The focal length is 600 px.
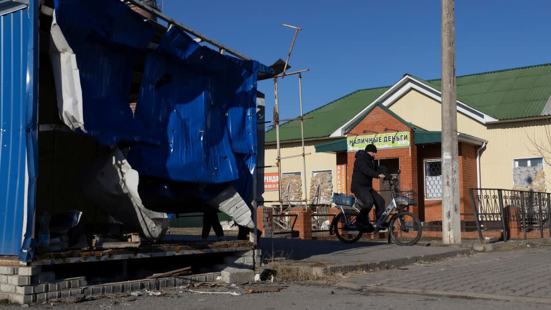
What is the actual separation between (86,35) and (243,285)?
364cm

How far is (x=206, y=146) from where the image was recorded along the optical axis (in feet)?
26.9

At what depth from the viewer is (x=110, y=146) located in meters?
6.87

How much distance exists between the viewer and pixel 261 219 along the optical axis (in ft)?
55.1

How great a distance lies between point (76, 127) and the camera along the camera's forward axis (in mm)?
6367

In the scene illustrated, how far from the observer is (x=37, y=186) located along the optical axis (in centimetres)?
917

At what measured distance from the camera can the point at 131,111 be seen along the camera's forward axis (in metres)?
7.37

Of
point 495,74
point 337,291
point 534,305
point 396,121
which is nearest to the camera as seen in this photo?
point 534,305

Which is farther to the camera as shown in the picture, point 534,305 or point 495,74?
point 495,74

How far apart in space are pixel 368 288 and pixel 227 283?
182 centimetres

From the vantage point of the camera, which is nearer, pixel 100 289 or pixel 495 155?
pixel 100 289

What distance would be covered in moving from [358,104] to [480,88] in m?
7.19

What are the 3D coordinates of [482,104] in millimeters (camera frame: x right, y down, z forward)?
(8659, -2096, 24844)

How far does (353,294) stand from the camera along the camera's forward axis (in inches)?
276

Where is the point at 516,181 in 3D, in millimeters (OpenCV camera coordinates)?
(9382, 1015, 23141)

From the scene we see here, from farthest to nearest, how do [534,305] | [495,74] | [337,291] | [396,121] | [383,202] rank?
[495,74] > [396,121] > [383,202] > [337,291] > [534,305]

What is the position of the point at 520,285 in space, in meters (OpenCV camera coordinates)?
(3.07, 1.63, 7.45)

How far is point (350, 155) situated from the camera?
22.9 metres

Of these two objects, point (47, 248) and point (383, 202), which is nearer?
point (47, 248)

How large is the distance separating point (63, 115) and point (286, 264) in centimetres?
405

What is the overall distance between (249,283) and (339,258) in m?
2.41

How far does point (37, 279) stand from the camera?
19.9 ft

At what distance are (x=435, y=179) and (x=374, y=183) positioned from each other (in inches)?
93.5
